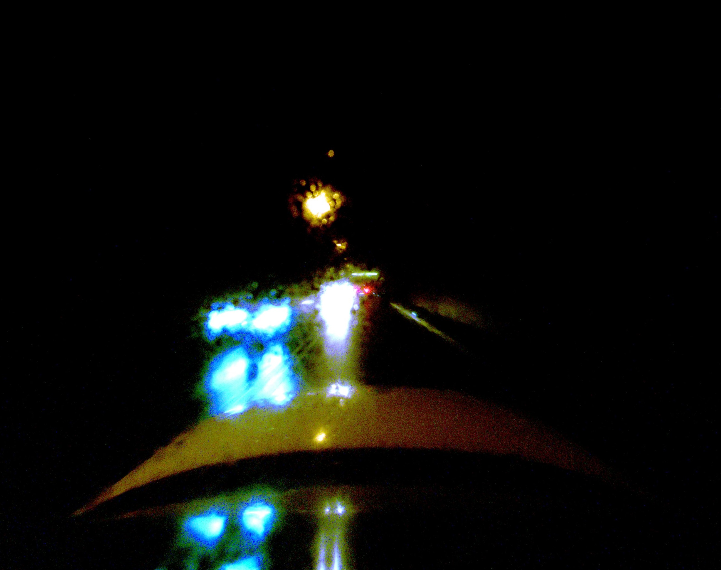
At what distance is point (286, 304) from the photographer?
32.9 ft

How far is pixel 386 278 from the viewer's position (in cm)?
7711

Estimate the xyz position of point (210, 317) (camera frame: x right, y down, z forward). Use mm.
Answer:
(-6613, 1446, 11538)

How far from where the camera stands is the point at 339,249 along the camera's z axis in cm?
2443

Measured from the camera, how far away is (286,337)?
9.80 meters

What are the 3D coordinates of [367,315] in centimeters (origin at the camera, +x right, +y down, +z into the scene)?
(55, 901, 7701)

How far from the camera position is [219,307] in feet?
40.5

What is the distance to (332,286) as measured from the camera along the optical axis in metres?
35.4

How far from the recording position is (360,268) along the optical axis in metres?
77.1

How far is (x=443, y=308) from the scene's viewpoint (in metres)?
12.2

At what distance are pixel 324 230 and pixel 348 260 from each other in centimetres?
5942

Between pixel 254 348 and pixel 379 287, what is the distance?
68109 millimetres

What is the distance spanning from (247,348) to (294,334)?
1.64 metres

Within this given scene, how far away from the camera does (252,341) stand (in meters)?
9.51

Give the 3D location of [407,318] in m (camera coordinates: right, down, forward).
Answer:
(1.92, 1.57, 12.27)

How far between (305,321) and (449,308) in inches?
229
